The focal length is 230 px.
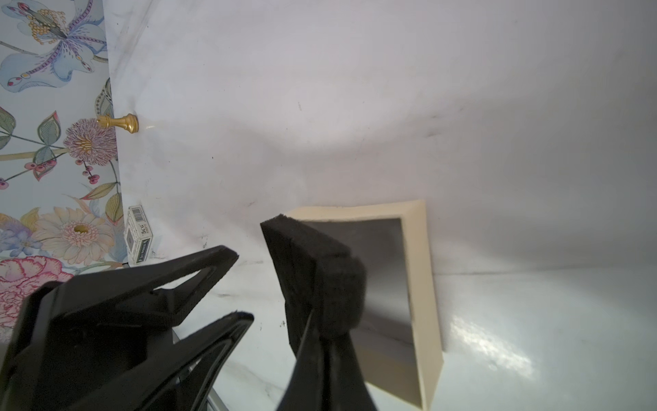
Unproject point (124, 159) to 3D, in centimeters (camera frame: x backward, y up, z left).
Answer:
(-44.6, 6.9, 38.3)

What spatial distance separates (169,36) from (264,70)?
0.186 metres

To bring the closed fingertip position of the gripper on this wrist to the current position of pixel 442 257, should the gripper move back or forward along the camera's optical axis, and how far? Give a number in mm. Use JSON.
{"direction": "forward", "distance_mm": 26}

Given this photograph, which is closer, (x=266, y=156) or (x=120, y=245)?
(x=266, y=156)

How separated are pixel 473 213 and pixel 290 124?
131 mm

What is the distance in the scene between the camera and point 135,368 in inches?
3.84

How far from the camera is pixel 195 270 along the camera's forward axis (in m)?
0.120

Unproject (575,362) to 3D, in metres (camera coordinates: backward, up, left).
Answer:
(-0.095, -0.064, -0.106)

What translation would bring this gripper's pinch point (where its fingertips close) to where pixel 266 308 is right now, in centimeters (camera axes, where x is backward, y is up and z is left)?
(-12.8, -4.9, 5.4)

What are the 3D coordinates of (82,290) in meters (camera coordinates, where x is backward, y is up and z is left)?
(-0.107, -0.040, 0.111)

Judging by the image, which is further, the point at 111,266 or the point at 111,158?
the point at 111,266

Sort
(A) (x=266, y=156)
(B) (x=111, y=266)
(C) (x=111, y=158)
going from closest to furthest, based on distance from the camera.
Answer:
(A) (x=266, y=156)
(C) (x=111, y=158)
(B) (x=111, y=266)

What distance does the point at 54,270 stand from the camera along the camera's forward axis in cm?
48.6

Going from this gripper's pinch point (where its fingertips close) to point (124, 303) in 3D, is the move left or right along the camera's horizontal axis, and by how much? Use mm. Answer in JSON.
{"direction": "left", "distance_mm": 101}

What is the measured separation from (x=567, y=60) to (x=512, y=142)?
0.102ft

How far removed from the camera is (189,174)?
0.288m

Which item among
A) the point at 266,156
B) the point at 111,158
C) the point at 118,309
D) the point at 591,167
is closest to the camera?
the point at 591,167

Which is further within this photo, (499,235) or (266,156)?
(266,156)

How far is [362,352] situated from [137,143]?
45.1cm

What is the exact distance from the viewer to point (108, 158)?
0.508 meters

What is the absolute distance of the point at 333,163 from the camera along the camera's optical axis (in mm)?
155

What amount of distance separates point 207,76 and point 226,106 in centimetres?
4.4

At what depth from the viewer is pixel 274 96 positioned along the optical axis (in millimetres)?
182

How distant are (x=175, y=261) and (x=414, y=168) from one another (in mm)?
133

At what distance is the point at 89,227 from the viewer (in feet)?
1.682

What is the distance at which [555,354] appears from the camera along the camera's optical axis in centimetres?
9.9

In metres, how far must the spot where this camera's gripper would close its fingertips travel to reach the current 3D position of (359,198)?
0.076
